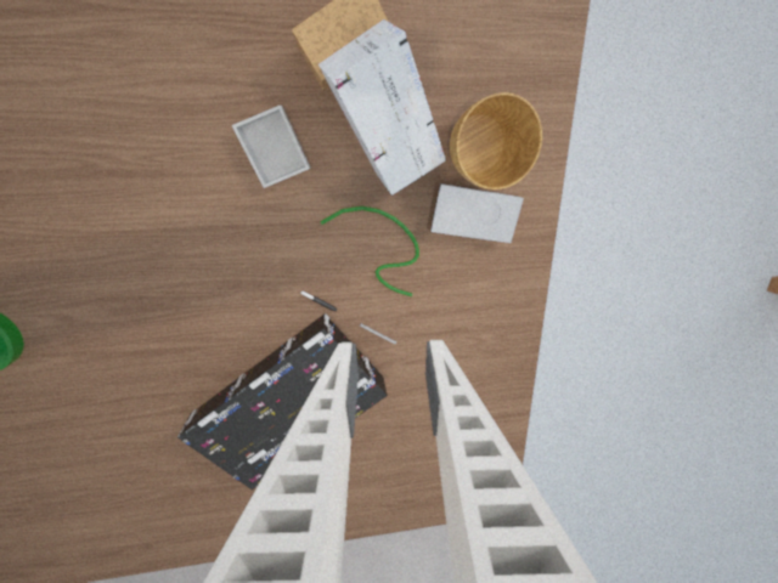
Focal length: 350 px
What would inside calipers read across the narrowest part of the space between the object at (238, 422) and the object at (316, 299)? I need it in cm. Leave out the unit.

1

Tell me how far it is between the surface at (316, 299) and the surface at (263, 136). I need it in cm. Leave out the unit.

21

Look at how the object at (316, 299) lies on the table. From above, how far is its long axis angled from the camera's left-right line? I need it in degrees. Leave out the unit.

33

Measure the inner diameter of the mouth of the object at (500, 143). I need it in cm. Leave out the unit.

9

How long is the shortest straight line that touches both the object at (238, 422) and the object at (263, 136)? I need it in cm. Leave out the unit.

18

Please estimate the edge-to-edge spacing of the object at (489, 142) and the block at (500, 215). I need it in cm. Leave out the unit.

1

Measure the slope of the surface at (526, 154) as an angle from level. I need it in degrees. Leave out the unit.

84

